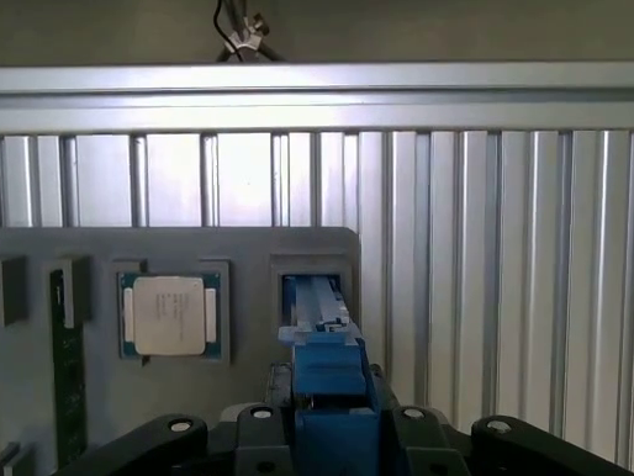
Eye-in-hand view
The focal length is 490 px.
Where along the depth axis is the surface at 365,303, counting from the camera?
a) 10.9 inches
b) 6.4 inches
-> a
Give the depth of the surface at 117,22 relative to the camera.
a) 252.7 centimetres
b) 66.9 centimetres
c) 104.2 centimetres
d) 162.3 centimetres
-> c
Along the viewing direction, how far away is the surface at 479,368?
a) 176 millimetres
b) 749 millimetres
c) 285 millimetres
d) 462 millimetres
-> c
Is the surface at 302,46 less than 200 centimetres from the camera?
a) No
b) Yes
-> b
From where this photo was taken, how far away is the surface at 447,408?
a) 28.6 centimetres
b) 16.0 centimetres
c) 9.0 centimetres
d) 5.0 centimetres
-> a
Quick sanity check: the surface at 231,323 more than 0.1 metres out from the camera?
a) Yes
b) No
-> a
